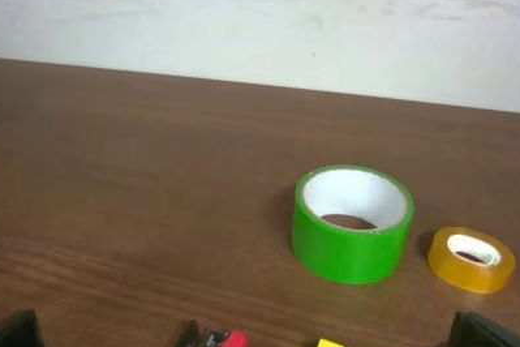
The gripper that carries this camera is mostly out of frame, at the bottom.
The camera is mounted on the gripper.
- From the jaws, how far left or right is the yellow roll at column 471, row 260? Reply in plain English.
- Laterally, the yellow roll at column 471, row 260 lies away from the gripper tips by 162 mm right.
- What is the depth gap between the gripper fingertips and the yellow roll at column 471, row 260, along the approach direction only? Reply in plain English.
- The yellow roll at column 471, row 260 lies ahead of the gripper tips, along the gripper axis, by 185 mm.
